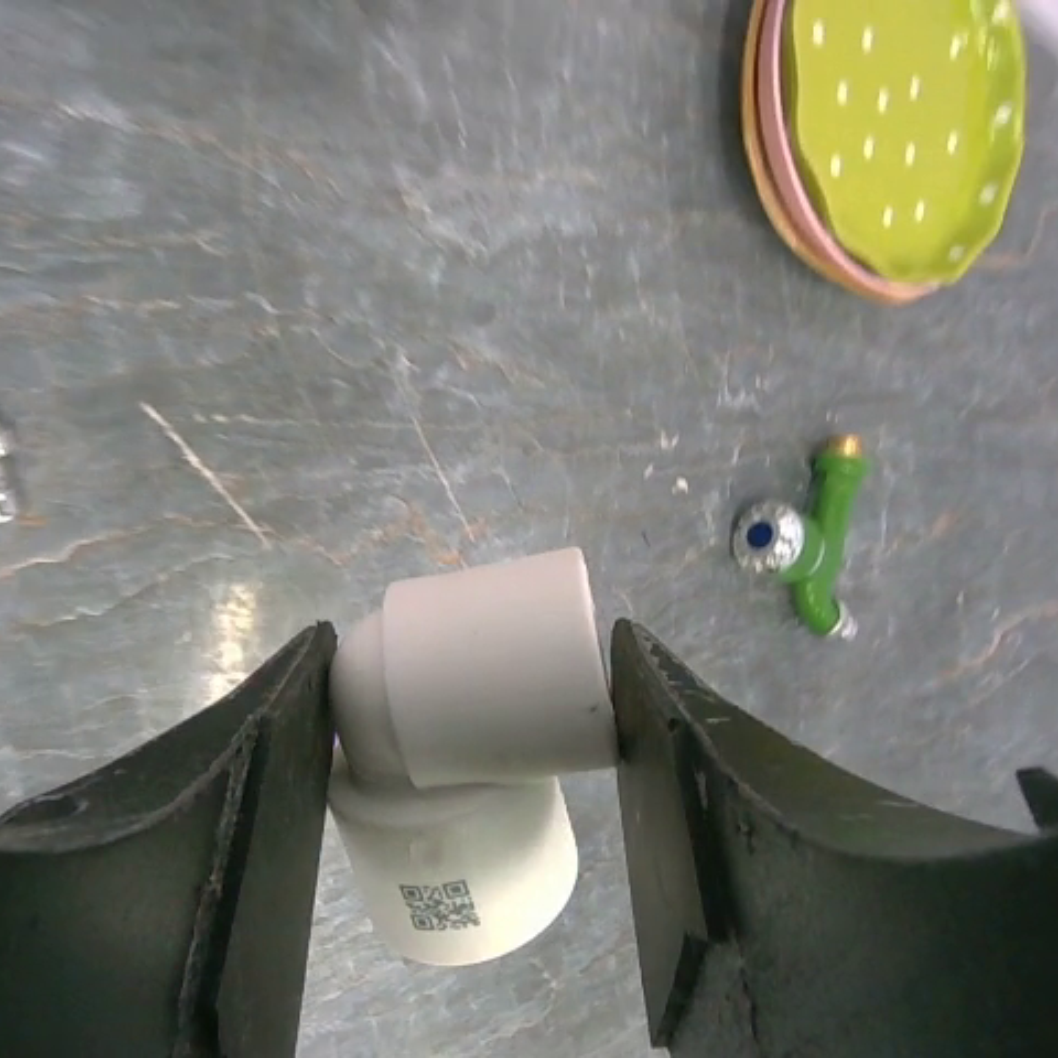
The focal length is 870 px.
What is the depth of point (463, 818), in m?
0.127
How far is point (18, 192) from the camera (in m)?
0.272
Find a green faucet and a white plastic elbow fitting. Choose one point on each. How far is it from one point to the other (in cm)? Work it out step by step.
Green faucet: at (785, 541), depth ≈ 42.3 cm
White plastic elbow fitting: at (470, 699), depth ≈ 12.2 cm
Gap in the image plane ≈ 15.0 cm
Depth gap = 42.3 − 12.2 = 30.1 cm
Distance = √(gap in the image plane² + depth gap²) = √(15.0² + 30.1²) = 33.6 cm
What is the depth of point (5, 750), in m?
0.283
